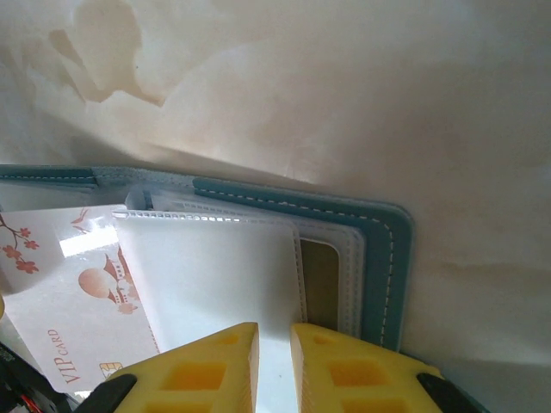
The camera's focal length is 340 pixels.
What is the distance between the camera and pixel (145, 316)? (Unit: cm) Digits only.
11.8
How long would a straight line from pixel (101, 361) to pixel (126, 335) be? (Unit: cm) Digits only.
1.9
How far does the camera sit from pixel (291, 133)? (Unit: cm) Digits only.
7.5
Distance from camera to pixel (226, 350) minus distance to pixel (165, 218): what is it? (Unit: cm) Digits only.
-2.2
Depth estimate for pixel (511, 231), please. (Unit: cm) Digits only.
6.1
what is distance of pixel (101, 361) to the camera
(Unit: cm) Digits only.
12.9
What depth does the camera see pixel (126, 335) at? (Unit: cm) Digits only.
12.3
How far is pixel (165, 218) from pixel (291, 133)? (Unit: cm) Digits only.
4.4
